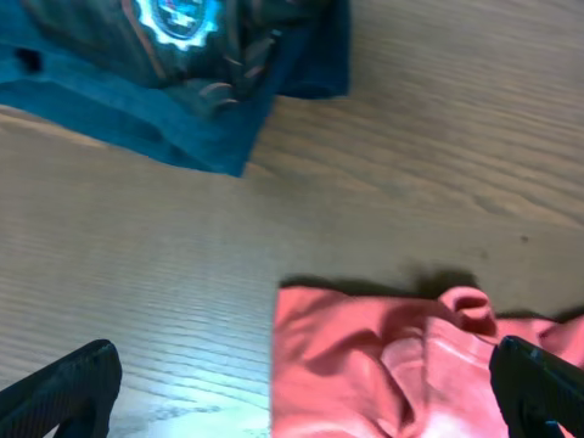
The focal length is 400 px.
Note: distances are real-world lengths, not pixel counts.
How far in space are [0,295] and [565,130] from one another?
477mm

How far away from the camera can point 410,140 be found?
1.073 ft

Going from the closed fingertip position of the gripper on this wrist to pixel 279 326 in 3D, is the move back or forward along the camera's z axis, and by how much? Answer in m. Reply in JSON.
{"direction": "forward", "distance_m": 0.203}

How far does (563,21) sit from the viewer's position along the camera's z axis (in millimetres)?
344

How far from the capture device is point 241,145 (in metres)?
0.295

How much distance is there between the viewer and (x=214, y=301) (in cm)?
30.7

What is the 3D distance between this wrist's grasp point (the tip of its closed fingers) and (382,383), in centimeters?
18.3

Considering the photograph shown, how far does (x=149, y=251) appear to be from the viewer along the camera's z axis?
308mm

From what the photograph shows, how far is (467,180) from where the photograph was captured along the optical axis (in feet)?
1.071

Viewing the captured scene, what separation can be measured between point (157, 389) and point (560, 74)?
42.8 centimetres

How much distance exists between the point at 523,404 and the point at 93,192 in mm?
311

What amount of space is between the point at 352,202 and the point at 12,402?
27.5 centimetres

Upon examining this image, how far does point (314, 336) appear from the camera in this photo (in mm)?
285

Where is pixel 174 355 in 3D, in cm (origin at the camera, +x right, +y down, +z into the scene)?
(-8.9, 10.4, 30.2)

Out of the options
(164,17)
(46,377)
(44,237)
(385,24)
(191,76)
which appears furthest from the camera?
(385,24)

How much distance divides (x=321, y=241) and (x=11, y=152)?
249 millimetres

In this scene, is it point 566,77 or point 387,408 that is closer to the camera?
point 387,408

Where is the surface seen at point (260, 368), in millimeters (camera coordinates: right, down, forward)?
(-24, 115, 304)

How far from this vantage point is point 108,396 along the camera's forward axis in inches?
3.63

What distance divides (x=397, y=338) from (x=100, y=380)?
218 millimetres

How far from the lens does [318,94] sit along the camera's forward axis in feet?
1.034

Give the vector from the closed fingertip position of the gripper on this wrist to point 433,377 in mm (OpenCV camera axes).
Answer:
(86, 65, 148)

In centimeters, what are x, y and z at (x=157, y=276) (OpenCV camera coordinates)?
(-10.3, 4.4, 30.7)

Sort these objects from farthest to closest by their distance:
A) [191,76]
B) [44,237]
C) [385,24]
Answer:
[385,24]
[44,237]
[191,76]

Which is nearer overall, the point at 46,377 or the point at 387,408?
the point at 46,377

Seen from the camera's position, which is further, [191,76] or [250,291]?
[250,291]

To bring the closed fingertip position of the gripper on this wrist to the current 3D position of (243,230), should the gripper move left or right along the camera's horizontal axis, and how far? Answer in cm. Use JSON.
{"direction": "left", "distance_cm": 4.0}
